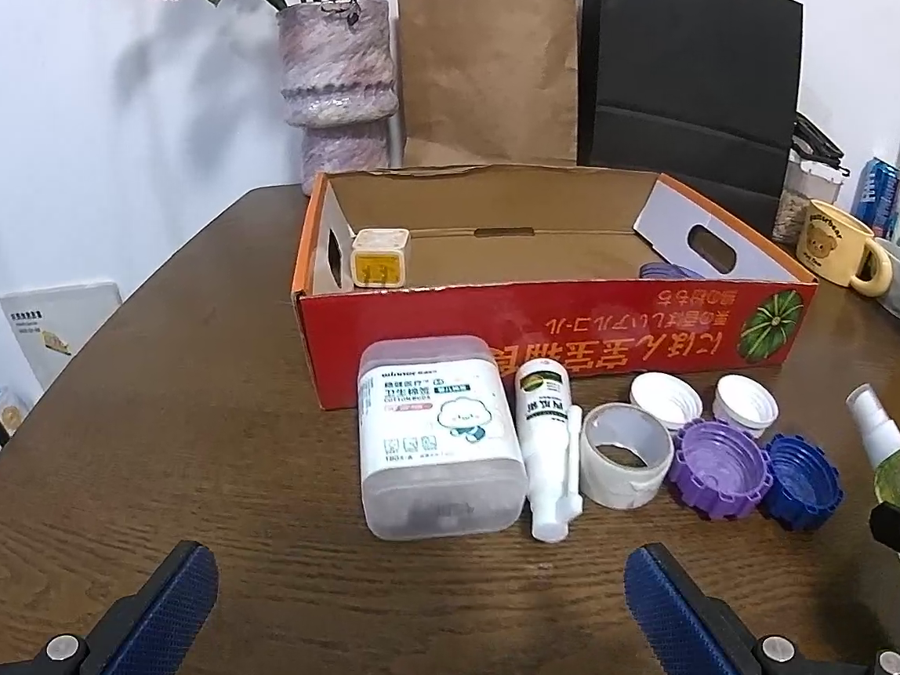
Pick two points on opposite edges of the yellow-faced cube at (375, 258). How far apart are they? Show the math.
True size: about 3.9 cm
Edge pixels: (351, 258), (406, 258)
Apparent size = 406 - 351 = 55 px
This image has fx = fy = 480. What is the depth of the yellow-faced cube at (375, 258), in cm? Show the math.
Depth = focal length * true size / apparent size = 480 * 3.9 / 55 = 34.0 cm
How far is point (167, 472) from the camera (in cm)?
22.2
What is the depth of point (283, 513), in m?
0.205
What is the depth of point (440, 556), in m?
0.188
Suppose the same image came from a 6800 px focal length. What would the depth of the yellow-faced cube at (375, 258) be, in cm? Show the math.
Depth = focal length * true size / apparent size = 6800 * 3.9 / 55 = 482.2 cm
